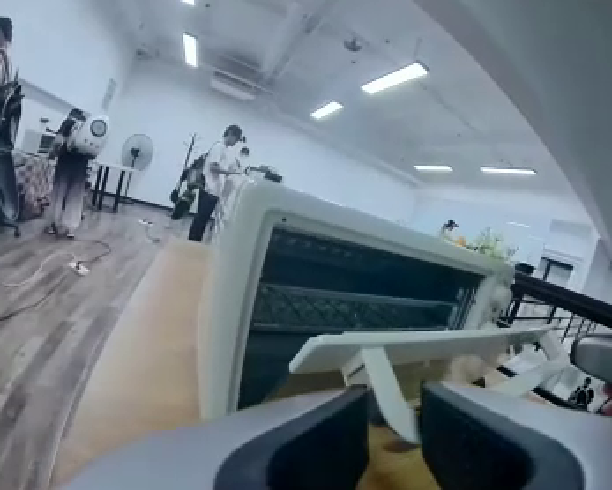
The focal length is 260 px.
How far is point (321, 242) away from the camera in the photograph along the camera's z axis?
0.238 m

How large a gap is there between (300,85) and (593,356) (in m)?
6.294

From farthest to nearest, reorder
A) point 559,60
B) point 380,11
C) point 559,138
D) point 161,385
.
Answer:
1. point 380,11
2. point 559,138
3. point 559,60
4. point 161,385

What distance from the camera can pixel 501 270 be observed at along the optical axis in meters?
0.324

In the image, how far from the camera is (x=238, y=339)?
21.6 centimetres

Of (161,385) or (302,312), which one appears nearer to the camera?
(302,312)

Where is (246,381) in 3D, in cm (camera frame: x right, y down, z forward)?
(-6.3, 13.0, 25.0)

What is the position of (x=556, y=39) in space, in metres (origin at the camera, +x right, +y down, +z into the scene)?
(1.553, -1.492, 1.016)

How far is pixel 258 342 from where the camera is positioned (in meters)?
0.256

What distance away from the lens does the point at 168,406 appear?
0.965 feet

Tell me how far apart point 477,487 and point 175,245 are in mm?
1055

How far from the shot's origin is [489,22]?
0.898m

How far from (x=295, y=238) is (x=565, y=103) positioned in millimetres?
2346

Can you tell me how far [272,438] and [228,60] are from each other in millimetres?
6183

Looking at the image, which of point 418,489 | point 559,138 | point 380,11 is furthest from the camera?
point 380,11

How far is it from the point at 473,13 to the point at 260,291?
1535 millimetres

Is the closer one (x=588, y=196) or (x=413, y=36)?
(x=588, y=196)

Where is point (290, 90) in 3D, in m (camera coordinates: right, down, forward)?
(-0.476, -3.228, 5.370)

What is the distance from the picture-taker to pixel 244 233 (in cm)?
19.8

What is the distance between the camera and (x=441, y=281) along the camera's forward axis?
0.329m

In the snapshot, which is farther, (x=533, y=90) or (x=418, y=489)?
(x=533, y=90)

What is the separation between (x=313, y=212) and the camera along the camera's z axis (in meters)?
0.210

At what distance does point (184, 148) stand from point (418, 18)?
15.413 feet
